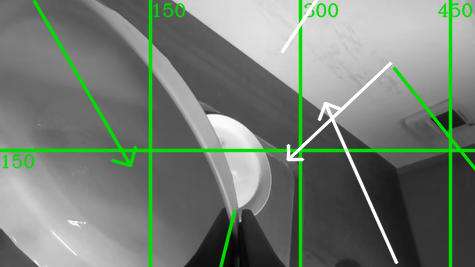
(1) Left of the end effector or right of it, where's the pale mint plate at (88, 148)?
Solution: left
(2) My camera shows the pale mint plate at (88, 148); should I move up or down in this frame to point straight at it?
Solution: up
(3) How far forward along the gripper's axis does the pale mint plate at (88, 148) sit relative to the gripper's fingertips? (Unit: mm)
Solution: 32
